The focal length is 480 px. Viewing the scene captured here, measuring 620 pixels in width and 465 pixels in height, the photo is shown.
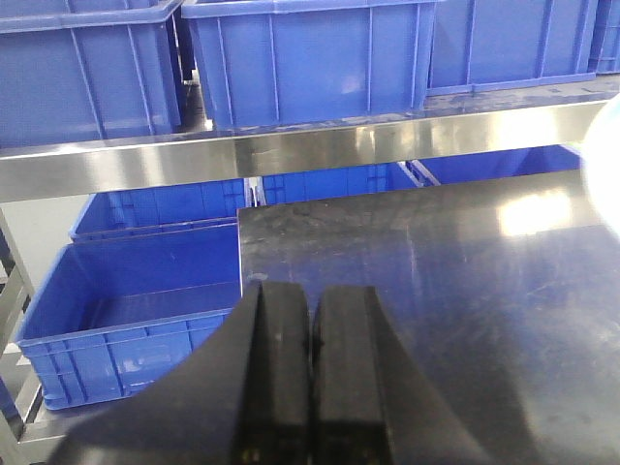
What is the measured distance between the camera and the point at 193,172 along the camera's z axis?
2.083ft

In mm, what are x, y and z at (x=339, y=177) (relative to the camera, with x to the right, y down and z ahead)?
(123, -99, 1354)

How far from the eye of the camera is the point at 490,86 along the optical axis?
79.9cm

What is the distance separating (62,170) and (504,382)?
54.9 centimetres

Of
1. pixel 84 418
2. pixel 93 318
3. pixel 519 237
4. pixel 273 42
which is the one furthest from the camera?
pixel 93 318

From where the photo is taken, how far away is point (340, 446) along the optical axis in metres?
0.073

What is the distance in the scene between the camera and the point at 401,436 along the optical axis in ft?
0.218

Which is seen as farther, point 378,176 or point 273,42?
point 378,176

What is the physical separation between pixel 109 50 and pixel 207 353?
0.601 m

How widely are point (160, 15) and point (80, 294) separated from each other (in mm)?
756

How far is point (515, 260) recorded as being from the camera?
51.6 centimetres

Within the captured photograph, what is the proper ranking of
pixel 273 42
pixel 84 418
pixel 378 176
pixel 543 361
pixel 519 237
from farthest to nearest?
pixel 378 176 > pixel 84 418 > pixel 273 42 > pixel 519 237 > pixel 543 361

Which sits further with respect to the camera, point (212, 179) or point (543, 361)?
point (212, 179)

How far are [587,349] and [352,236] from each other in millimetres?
267

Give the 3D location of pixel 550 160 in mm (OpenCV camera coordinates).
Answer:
(590, -121, 1108)

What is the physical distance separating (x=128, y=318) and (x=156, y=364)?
0.276 meters

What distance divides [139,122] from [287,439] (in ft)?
2.044

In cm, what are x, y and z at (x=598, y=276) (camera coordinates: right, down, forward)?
(30.4, 6.4, 48.1)

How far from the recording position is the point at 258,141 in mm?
628

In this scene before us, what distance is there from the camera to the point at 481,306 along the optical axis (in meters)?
0.452

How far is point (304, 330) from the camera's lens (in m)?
0.101

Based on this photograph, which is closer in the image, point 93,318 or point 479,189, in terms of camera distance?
point 479,189

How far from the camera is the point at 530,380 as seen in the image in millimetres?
372
